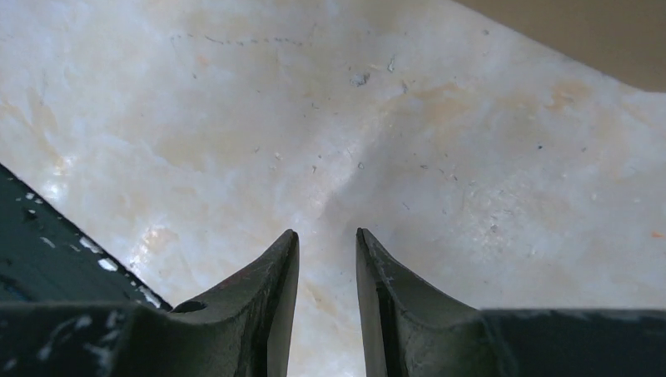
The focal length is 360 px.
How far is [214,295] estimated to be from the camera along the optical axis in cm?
8.2

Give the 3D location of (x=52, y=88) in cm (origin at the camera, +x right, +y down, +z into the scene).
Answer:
(-15.7, -5.6, 20.0)

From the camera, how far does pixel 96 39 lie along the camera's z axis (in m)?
0.188

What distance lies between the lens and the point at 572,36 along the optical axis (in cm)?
13.9

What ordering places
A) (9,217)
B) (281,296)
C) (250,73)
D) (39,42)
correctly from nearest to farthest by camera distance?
(281,296) < (250,73) < (39,42) < (9,217)

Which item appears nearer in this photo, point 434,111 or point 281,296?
point 281,296

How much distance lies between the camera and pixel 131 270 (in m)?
0.211

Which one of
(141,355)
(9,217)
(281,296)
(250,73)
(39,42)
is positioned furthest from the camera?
(9,217)

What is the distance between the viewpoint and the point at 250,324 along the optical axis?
6.5 cm

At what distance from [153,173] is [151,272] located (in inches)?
2.31

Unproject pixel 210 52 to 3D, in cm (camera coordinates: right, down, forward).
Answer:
(-6.0, -6.7, 17.5)

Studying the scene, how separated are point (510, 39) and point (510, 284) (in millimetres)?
106

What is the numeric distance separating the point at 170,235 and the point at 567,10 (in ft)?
0.707

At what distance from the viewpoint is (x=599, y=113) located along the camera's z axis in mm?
142

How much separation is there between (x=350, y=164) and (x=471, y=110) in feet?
0.190

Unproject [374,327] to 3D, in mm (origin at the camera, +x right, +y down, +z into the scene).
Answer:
(11, 36, 92)

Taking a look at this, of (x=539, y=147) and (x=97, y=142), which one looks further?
(x=97, y=142)

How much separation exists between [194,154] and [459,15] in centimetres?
14.1

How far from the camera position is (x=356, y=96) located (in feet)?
0.535

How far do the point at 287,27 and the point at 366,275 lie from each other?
0.118 m

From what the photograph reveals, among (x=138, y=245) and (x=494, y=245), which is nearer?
(x=494, y=245)

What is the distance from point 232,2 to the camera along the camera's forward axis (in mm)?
168

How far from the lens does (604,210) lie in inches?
5.84
